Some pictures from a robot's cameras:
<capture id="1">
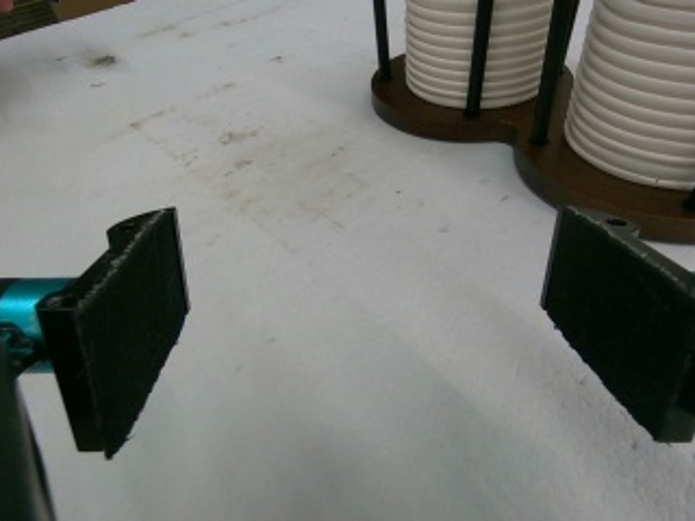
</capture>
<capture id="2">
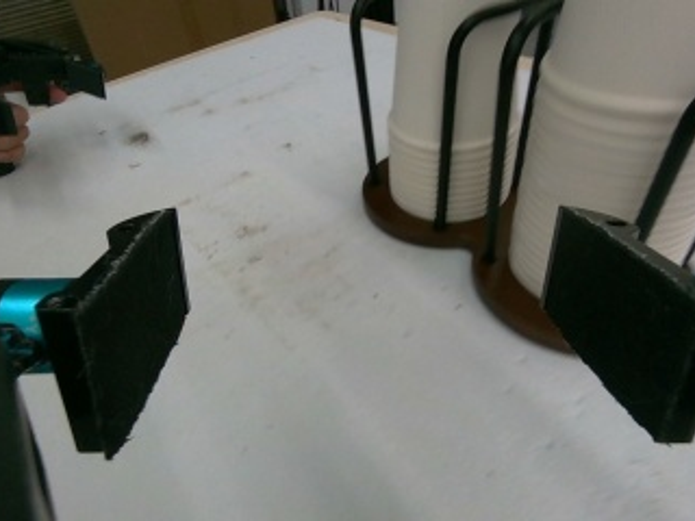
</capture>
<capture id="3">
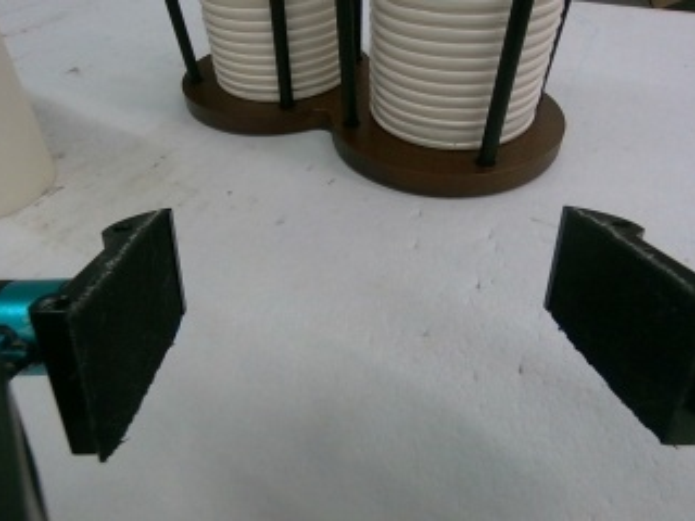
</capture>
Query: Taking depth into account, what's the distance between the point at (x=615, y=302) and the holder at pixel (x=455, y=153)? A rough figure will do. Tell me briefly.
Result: ~122 millimetres
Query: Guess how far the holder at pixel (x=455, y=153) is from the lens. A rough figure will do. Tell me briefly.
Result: Roughly 197 millimetres.
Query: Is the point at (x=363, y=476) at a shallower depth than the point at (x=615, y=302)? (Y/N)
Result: N
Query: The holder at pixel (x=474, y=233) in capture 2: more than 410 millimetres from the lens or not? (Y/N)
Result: N
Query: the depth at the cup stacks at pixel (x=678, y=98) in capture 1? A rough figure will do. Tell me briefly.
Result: 157 millimetres or so.
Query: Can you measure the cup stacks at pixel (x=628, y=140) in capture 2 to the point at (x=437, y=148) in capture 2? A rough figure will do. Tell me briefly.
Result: Looks like 103 millimetres.
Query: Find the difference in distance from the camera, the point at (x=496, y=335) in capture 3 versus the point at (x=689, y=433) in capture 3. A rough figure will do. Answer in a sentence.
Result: The point at (x=496, y=335) in capture 3 sits 71 millimetres further back.
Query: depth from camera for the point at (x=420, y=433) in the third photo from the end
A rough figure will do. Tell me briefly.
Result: Close to 128 millimetres.
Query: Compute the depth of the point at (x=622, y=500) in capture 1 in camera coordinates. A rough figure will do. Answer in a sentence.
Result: I'd estimate 112 millimetres.
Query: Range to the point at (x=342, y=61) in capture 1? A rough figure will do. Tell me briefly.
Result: Depth: 328 millimetres.
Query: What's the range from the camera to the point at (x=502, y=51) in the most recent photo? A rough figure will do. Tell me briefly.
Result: 162 millimetres.
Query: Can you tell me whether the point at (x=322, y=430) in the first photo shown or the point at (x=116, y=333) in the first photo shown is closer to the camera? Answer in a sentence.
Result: The nearer one is the point at (x=116, y=333) in the first photo shown.
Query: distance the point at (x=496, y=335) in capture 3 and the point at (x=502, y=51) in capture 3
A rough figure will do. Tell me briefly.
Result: Just about 96 millimetres.
